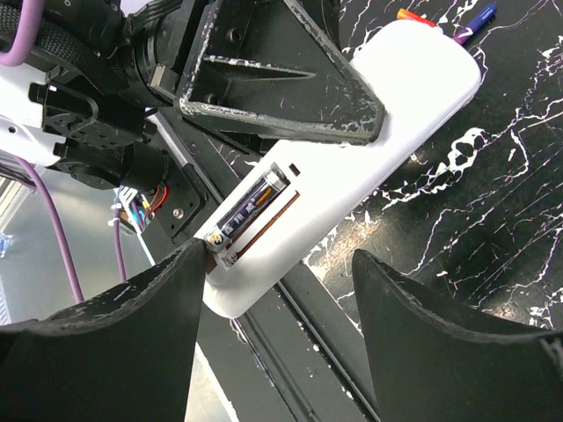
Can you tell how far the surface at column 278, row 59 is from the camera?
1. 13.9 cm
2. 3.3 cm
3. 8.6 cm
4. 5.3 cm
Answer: 1
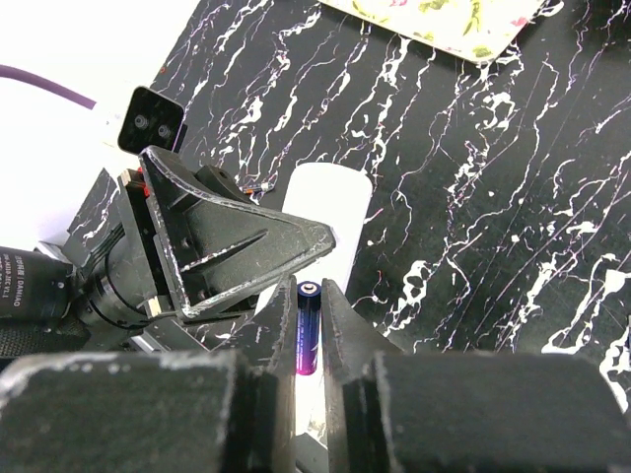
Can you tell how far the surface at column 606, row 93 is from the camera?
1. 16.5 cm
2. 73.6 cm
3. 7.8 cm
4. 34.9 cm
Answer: 4
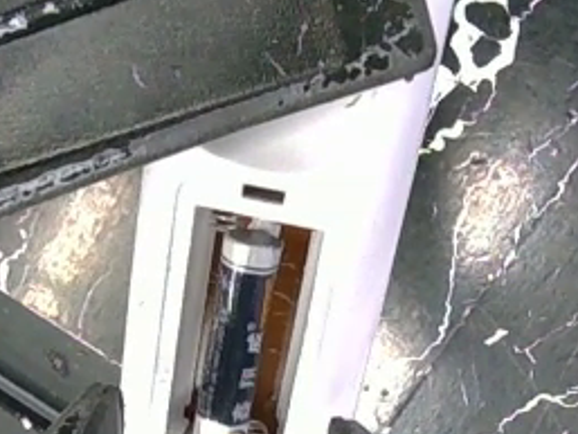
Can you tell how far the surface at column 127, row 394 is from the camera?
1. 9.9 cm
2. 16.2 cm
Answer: 2
